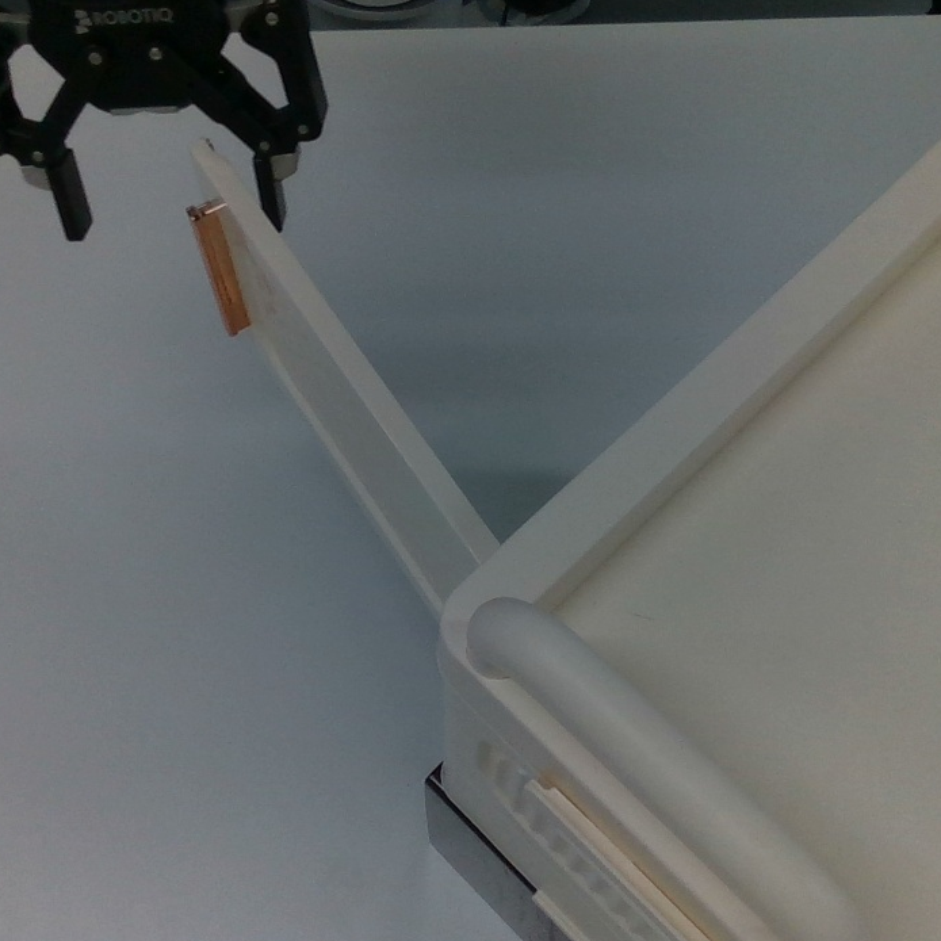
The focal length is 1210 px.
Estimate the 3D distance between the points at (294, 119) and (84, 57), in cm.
8.8
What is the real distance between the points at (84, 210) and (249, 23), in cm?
13.0
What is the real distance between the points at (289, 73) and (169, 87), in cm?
5.2
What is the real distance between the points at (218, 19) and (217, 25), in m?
0.002
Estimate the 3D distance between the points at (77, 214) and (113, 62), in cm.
8.1
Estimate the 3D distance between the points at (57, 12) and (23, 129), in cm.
6.2
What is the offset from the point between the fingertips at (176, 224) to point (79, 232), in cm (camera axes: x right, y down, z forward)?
-4.4, 0.5, -0.7
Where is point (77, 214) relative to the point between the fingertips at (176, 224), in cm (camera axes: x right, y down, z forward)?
-4.4, -0.3, -0.8
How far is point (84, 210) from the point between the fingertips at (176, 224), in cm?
4.5
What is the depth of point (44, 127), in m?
0.527
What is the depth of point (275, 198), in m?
0.553
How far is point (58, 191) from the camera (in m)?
0.547
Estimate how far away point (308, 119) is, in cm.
52.3
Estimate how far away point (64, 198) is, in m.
0.549
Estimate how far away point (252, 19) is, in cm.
50.3
